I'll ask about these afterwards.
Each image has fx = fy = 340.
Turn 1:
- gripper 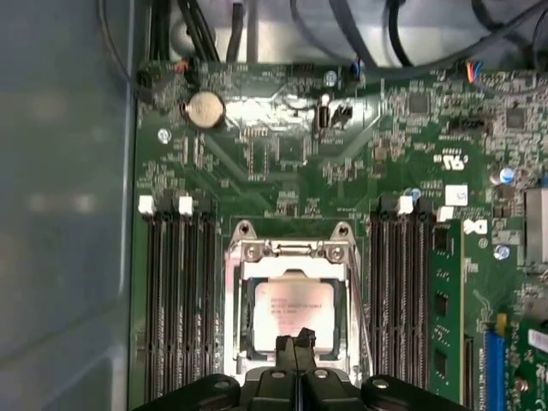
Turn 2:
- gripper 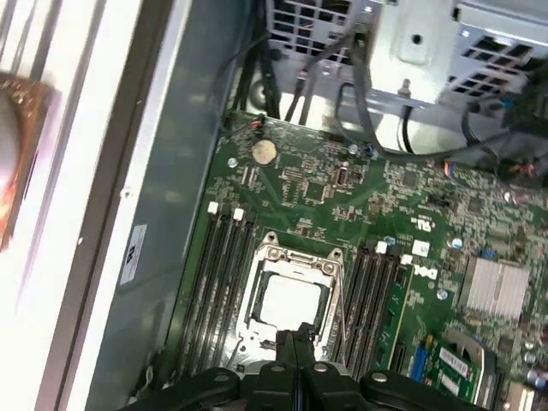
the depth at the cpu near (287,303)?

27.3 cm.

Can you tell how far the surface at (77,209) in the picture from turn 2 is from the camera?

30.6 cm.

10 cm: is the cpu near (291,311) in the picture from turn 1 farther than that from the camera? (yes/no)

Yes.

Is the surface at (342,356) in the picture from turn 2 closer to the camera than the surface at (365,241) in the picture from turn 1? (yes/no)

No.

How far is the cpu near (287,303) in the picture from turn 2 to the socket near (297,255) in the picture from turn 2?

3.9 cm.

